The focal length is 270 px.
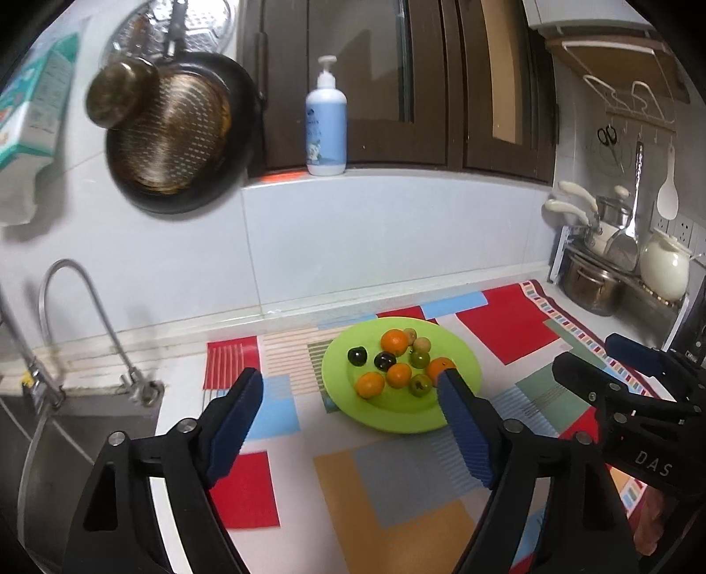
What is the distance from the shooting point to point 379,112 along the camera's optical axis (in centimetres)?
39.6

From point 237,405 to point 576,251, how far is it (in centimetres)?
74.5

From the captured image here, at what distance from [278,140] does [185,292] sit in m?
0.282

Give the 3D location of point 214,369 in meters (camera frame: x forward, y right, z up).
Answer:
(0.361, -0.203, -0.105)

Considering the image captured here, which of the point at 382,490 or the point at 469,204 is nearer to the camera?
the point at 382,490

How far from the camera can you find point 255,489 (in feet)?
0.728

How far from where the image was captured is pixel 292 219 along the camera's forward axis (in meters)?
0.371

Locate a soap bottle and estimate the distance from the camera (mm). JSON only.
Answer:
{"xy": [325, 124], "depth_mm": 318}

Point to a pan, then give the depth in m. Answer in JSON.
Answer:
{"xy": [181, 132], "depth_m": 0.226}

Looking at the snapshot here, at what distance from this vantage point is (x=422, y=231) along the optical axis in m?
0.443

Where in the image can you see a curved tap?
[97, 300]

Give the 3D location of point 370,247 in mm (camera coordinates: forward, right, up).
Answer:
(432, 33, 84)

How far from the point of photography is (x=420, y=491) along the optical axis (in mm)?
221

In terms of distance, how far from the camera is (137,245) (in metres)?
0.307

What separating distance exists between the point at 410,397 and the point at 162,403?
35.9cm

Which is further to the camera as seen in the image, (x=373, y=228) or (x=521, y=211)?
(x=521, y=211)

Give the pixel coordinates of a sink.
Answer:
(53, 424)

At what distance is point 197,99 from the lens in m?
0.210

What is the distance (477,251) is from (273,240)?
1.285ft

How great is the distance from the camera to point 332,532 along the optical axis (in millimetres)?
186

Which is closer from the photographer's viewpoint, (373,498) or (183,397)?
(373,498)

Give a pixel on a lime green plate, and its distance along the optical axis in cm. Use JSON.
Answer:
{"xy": [459, 352], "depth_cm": 38.0}
